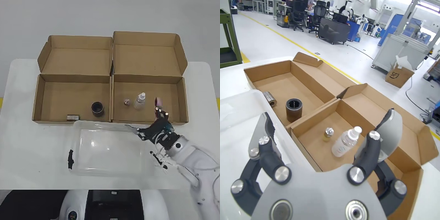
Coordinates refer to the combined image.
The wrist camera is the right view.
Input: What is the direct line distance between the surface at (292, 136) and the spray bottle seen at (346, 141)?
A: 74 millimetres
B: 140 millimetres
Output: B: 140 millimetres
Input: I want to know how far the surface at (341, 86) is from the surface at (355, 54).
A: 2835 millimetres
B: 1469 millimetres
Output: A: 2835 millimetres
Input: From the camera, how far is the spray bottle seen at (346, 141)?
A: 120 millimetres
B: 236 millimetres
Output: B: 236 millimetres
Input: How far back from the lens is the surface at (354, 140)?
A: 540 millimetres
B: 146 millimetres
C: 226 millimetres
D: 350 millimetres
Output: C: 226 millimetres
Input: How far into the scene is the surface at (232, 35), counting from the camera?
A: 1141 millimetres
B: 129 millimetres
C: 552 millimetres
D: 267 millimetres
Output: C: 552 millimetres
